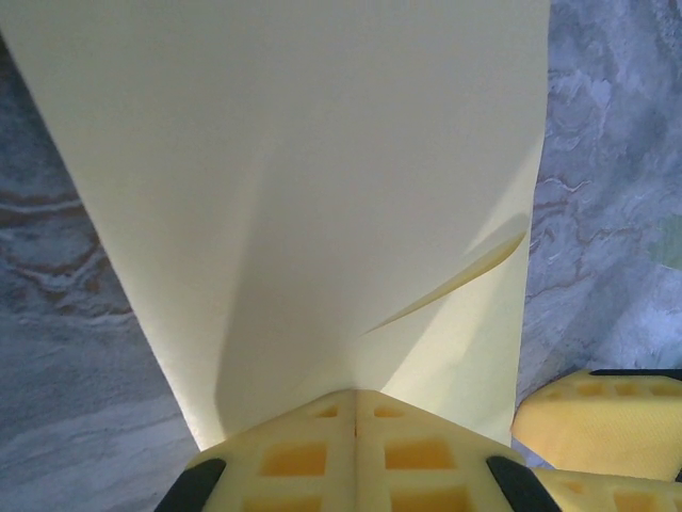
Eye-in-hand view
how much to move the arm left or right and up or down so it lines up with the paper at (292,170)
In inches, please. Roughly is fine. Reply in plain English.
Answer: Translate 0 inches to the left and 2 inches up.
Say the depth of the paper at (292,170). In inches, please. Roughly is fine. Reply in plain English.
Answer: Roughly 3 inches from the viewpoint.
